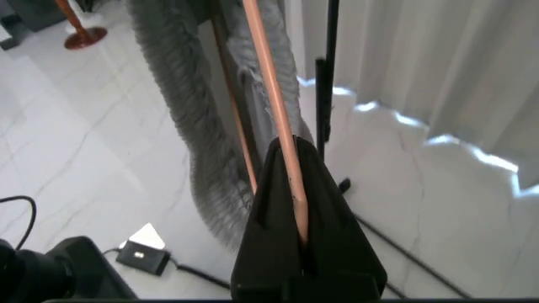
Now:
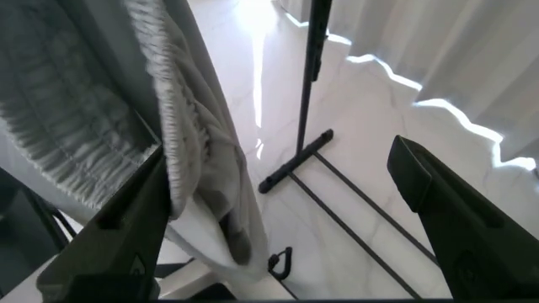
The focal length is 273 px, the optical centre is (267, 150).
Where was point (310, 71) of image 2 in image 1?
[322, 135]
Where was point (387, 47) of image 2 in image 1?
[390, 94]
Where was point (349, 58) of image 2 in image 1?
[356, 107]
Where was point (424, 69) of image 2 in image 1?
[429, 110]
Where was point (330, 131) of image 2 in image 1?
[347, 181]
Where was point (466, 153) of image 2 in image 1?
[485, 187]
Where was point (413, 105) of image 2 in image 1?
[424, 146]
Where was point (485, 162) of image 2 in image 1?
[505, 194]
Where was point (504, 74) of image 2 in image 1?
[505, 110]
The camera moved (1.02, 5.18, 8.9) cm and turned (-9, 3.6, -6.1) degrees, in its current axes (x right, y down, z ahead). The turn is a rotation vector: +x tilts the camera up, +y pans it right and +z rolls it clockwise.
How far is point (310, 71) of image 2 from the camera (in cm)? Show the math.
Match in image 1: (322, 135)
Lens distortion: small
With the camera's turn undone = (322, 135) rotated by (9, -3.6, 6.1) degrees = (309, 97)
Shift in y = 97 - 71 = 26 px
Pixels from centre = 97 - 150 = -53 px
Depth = (focal length · move down - pixels from centre · move ahead) / shift = (273 · 5.18 - (-53) · 8.9) / 26 = (1414.14 - (-471.7)) / 26 = 1885.84 / 26 = 72.5 cm
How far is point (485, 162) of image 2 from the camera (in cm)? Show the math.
Match in image 1: (505, 194)
Lens distortion: too large to triangulate
Estimated depth ≈ 108.7 cm
